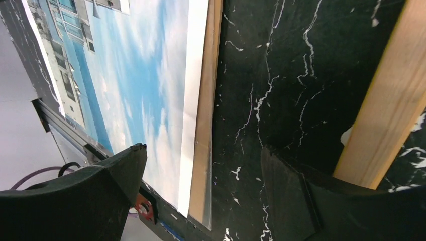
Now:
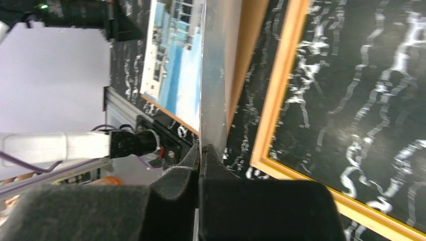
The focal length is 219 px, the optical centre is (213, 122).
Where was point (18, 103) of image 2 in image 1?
out of view
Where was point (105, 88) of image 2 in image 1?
[34, 101]
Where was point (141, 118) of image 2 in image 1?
[90, 149]
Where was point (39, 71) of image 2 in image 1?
out of view
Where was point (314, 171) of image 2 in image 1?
out of view
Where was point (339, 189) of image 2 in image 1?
out of view
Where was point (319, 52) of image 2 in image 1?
out of view
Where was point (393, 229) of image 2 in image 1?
out of view
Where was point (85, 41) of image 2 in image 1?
out of view
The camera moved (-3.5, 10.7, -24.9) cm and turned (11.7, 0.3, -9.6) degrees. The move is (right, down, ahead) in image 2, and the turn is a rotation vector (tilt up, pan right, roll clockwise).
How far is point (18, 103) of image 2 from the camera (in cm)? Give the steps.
Same point in image 1: out of view, so can't triangulate
Estimated depth: about 58.8 cm
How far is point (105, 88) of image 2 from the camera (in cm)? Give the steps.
Same point in image 1: (34, 101)
Lens distortion: small
With the camera's turn undone = (34, 101) rotated by (-11.7, -0.3, 9.6) degrees = (37, 116)
Shift in x = 37 - 105 = -68 px
Pixels from centre = 37 - 213 = -176 px
Depth = (focal length * move right - pixels from centre * move ahead) / shift = (219 * (-3.5) - (-176) * (-24.9)) / (-68) = (-766.5 - 4382.4) / (-68) = -5148.9 / (-68) = 75.7 cm
